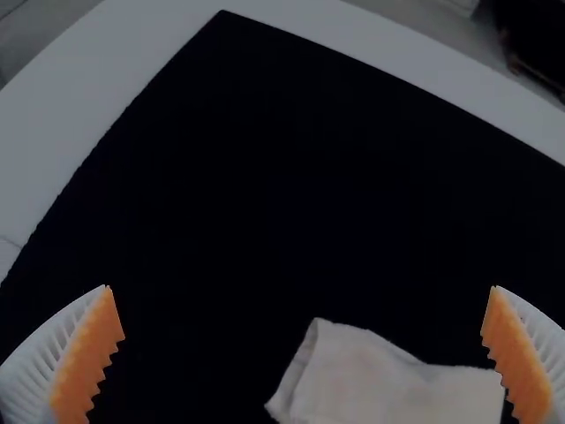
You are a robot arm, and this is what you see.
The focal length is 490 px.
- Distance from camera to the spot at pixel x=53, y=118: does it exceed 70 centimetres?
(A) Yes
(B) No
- (B) No
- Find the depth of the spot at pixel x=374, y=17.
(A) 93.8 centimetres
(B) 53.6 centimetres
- (A) 93.8 centimetres
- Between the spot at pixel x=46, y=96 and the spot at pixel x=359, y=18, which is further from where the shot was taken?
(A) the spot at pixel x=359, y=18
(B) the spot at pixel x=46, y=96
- (A) the spot at pixel x=359, y=18
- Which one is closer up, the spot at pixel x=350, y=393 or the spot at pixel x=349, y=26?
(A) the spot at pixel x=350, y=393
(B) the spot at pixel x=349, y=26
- (A) the spot at pixel x=350, y=393
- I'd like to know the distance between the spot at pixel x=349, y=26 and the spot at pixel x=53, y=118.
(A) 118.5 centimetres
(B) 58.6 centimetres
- (B) 58.6 centimetres
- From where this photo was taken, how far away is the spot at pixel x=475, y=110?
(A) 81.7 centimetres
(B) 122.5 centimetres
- (A) 81.7 centimetres
